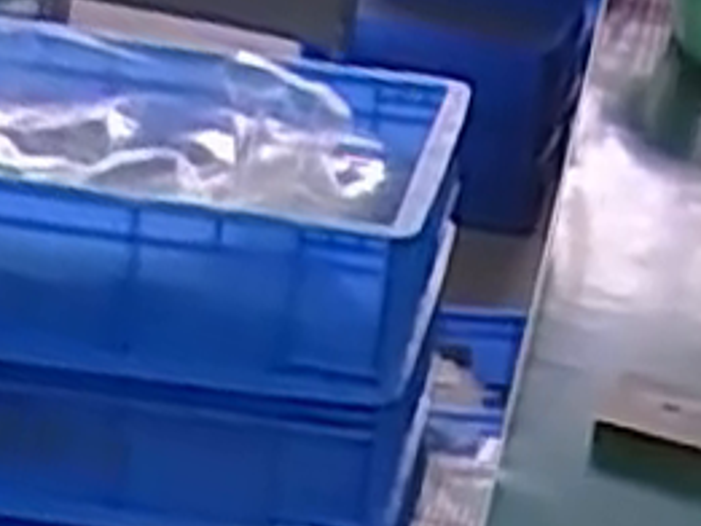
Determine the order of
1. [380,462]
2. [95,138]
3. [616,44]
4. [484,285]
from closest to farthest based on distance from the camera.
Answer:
[380,462]
[95,138]
[616,44]
[484,285]

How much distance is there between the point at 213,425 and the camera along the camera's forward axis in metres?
1.105

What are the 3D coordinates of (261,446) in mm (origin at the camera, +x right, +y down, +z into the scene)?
(-51, 107, 1106)

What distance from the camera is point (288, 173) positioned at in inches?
44.79

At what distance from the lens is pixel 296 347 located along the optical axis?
3.536 ft

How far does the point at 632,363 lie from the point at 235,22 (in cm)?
164.7

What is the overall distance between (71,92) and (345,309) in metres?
0.347

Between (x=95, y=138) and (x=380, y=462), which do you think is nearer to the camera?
(x=380, y=462)

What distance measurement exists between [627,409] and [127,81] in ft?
1.989

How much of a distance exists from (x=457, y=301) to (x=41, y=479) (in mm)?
1325

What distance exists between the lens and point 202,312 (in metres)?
1.084

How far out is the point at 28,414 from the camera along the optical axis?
1124 mm

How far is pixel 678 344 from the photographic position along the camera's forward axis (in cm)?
86.4

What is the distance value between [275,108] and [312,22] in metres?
1.155

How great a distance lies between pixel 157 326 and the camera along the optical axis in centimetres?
109.0

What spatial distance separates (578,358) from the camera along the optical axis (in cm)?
85.7

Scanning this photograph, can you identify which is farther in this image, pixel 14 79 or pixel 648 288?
pixel 14 79

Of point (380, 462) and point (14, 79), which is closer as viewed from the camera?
point (380, 462)

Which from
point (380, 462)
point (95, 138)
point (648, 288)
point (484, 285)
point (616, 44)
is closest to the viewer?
point (648, 288)

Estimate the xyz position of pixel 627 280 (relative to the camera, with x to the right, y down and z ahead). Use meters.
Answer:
(0.141, 0.009, 0.955)

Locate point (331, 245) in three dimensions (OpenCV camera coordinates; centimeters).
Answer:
(-1.0, -1.0, 105.9)

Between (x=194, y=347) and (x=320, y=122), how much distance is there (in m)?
0.204

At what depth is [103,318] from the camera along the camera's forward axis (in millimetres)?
1095
